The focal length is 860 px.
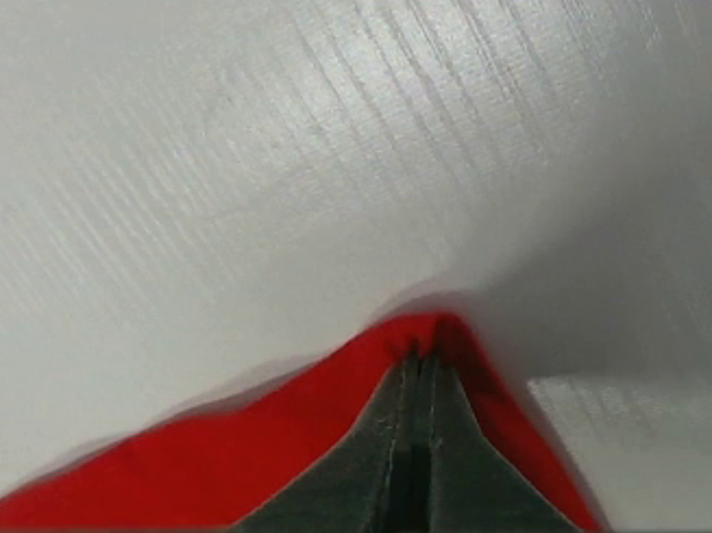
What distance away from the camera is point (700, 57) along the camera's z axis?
0.111 metres

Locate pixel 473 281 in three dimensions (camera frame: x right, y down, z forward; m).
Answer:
(0.020, 0.003, 0.144)

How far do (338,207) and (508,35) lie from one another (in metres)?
0.043

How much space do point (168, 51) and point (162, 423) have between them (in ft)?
0.288

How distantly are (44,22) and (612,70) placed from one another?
99 mm

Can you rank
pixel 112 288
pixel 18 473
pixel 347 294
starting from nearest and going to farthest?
pixel 347 294 < pixel 112 288 < pixel 18 473

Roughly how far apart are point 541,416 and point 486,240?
0.117 feet

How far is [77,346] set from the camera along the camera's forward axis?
7.74 inches

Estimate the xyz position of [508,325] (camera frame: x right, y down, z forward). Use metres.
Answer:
(0.026, 0.010, 0.145)

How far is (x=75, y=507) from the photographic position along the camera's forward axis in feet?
0.732

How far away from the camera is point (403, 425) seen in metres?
0.114

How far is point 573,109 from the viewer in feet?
0.400

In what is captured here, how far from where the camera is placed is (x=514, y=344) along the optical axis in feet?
0.480

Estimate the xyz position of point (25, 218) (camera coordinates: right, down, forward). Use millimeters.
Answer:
(-67, -10, 183)

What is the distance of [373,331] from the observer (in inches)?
6.18

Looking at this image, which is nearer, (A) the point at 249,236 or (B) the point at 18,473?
(A) the point at 249,236

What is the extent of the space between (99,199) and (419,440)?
0.093m

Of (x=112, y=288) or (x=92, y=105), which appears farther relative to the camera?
(x=112, y=288)

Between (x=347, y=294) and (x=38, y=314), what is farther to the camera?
(x=38, y=314)

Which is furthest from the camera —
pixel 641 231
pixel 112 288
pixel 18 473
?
pixel 18 473

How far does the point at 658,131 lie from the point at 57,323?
5.35 inches

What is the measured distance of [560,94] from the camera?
0.399ft

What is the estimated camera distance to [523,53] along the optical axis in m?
0.121
